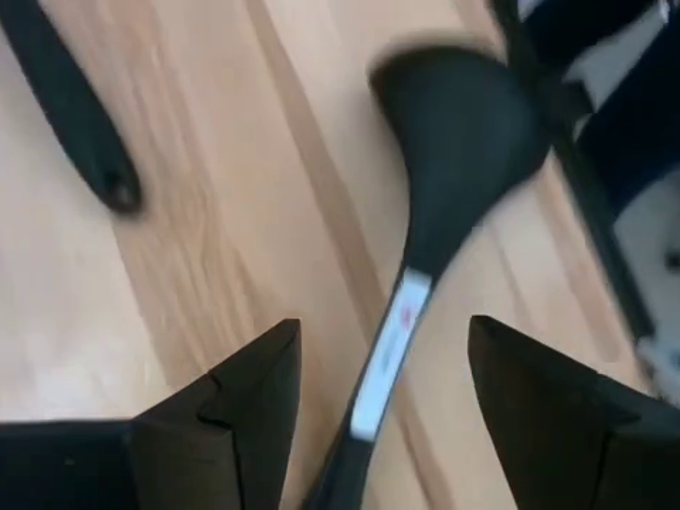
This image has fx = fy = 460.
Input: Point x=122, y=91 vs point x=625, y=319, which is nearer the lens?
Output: point x=122, y=91
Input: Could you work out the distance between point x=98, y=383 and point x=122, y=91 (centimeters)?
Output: 13.2 centimeters
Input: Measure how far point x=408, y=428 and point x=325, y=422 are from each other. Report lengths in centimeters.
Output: 4.0 centimeters
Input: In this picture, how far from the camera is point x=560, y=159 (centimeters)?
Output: 26.5 centimeters
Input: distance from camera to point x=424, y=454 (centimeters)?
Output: 21.3 centimeters
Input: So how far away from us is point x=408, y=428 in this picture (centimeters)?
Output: 21.4 centimeters
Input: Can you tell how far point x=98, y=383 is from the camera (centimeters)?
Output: 18.8 centimeters
